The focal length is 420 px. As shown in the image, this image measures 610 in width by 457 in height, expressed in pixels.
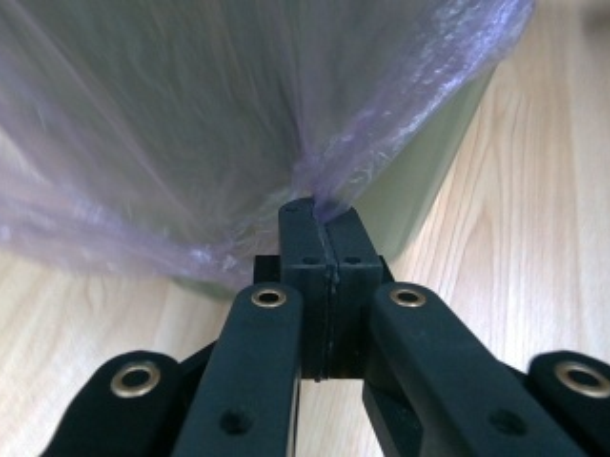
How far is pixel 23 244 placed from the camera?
0.20 m

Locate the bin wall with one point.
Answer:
[431,179]

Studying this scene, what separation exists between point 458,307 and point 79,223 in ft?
0.58

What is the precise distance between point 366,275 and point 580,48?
0.28 metres

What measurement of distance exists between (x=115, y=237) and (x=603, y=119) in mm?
265

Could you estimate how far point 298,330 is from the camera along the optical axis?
0.07 metres

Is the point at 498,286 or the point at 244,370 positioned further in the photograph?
the point at 498,286

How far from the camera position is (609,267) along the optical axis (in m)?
0.18

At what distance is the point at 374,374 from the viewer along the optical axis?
82mm

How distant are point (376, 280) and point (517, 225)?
0.14 metres

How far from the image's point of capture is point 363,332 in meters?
0.09

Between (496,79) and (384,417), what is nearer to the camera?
(384,417)

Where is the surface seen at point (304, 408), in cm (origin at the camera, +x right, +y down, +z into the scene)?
(-0.1, 6.5, 14.8)

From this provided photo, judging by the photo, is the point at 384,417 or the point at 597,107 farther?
the point at 597,107

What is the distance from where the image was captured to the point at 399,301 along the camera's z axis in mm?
76

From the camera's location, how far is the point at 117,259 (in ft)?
0.62

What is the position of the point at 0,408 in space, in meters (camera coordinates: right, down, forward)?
(-0.117, 0.070, 0.152)

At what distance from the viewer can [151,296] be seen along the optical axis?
178 mm
